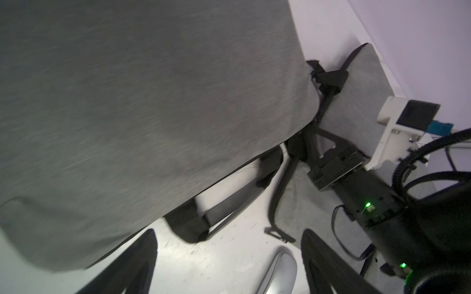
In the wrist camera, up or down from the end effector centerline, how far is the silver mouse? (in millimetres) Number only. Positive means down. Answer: 226
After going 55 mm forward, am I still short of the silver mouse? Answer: yes
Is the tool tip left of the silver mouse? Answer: yes
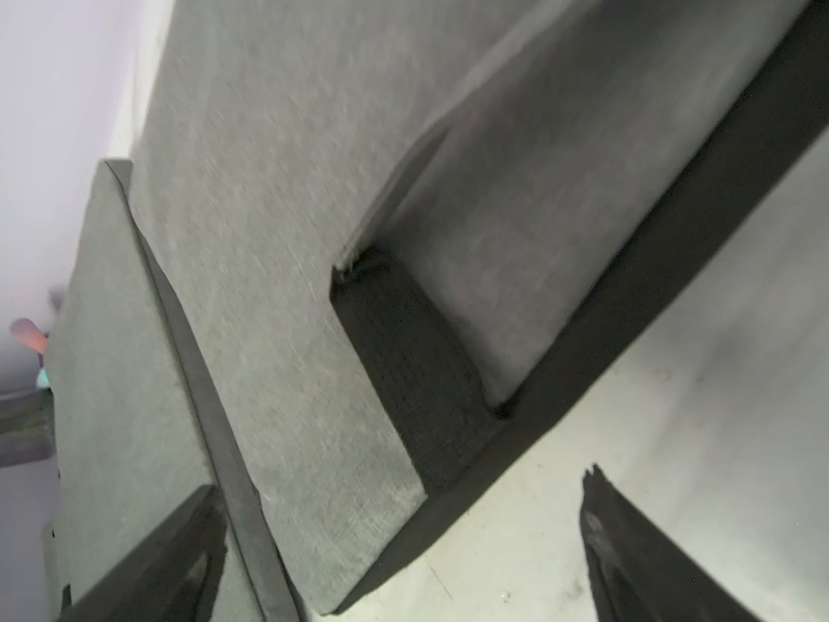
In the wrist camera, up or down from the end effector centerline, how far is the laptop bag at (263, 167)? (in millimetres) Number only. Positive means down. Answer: -48
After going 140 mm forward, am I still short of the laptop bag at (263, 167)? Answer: no
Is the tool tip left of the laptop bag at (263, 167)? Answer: no
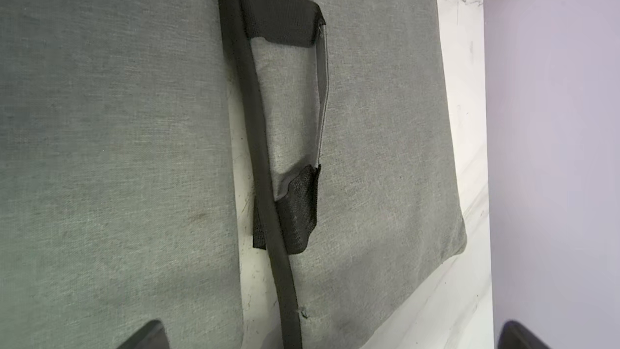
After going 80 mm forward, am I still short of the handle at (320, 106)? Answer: yes
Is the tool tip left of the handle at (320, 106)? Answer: no
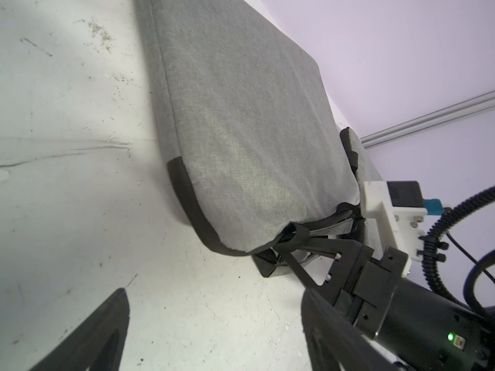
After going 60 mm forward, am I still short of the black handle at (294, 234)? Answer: yes
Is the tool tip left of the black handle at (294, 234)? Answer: yes
